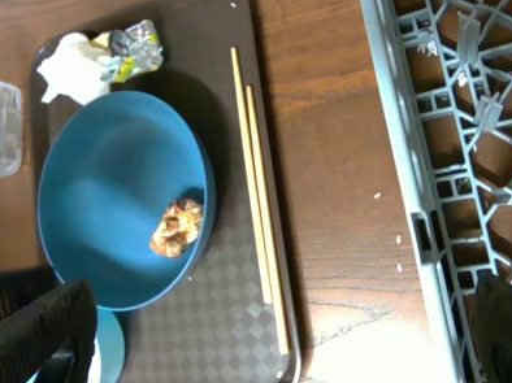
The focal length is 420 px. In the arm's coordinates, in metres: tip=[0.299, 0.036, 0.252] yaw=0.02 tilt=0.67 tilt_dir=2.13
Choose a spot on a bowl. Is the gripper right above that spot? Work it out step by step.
Bowl: at (128, 164)
Going straight down, the gripper lands at: (412, 243)
Offset right in the image ≈ -0.285 m
Offset up in the image ≈ 0.074 m
Image right, in the arm's axes = (cos(yaw), sin(yaw)) = (cos(0.02), sin(0.02)) = (1.000, 0.020)
Image up, in the arm's axes = (-sin(yaw), cos(yaw)) = (-0.020, 1.000)
Move = offset right * image right + offset up * image up = -0.285 * (1.000, 0.020) + 0.074 * (-0.020, 1.000) = (-0.286, 0.068) m
Goal = tip + move = (0.299, 0.036) + (-0.286, 0.068) = (0.013, 0.104) m
Length of the move = sqrt((-0.286)^2 + 0.068^2) = 0.294 m
Lined up (within 0.02 m)? 0.294 >= 0.02, so no
